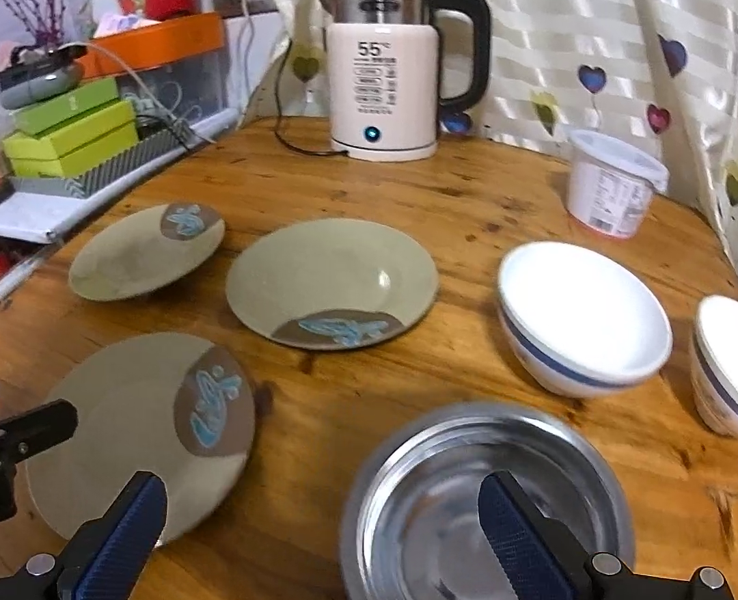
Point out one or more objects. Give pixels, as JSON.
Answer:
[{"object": "steel bowl", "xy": [484, 543]}]

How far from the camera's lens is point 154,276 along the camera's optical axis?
32.2cm

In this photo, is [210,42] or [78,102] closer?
[78,102]

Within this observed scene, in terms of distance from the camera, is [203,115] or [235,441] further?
[203,115]

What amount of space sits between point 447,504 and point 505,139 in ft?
1.880

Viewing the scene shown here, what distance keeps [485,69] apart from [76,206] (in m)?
0.564

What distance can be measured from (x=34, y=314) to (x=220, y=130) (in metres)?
0.532

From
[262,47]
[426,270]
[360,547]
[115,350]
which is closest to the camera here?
[360,547]

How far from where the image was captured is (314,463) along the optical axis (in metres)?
0.206

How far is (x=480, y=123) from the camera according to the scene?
0.601 m

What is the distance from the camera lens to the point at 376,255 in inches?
12.85

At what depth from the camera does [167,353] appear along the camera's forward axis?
24.8 cm

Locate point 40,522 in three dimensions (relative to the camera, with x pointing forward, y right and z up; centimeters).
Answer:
(15.9, -18.6, -12.2)

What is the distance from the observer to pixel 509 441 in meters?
0.185

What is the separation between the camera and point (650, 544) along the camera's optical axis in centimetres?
16.4

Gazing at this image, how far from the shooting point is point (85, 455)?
193mm

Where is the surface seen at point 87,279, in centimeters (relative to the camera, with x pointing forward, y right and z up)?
(31.0, -24.4, 2.6)

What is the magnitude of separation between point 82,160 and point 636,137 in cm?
84.6
